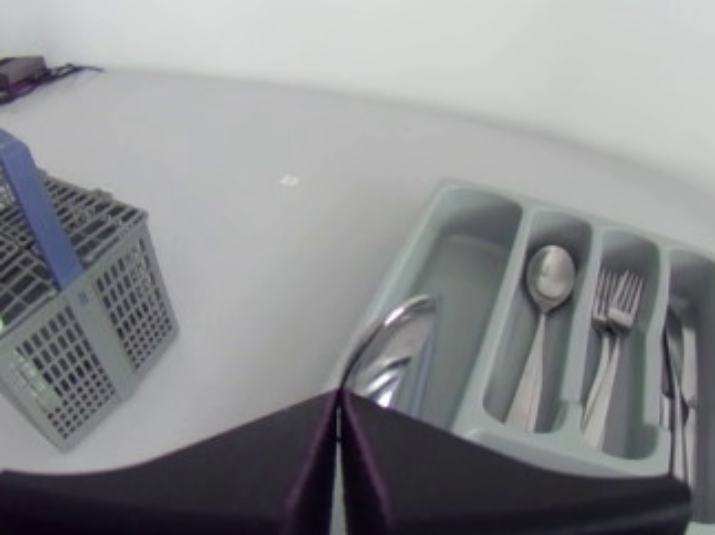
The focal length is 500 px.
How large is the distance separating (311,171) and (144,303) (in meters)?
0.30

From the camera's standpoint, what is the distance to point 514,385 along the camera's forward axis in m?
0.35

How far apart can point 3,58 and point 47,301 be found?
1.27 metres

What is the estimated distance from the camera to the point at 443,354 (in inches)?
14.78

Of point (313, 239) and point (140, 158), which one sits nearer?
point (313, 239)

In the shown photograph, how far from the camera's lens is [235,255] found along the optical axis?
47.1 cm

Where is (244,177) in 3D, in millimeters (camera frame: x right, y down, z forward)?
(-133, -107, 581)

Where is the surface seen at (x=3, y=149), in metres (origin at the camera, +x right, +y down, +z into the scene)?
(-0.186, -0.063, 0.213)

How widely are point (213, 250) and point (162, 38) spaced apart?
0.63 m

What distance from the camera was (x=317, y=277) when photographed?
0.45 m

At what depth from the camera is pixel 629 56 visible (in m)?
0.55

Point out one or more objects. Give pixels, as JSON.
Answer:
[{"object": "organizer", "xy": [430, 250]}, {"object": "spoon", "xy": [395, 337]}]

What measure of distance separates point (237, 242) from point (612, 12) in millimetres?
542

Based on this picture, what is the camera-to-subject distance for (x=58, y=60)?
3.402 feet

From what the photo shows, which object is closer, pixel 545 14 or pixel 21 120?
pixel 545 14

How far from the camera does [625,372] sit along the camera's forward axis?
0.35m

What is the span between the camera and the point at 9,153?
21.2cm

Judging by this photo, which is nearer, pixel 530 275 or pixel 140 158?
pixel 530 275
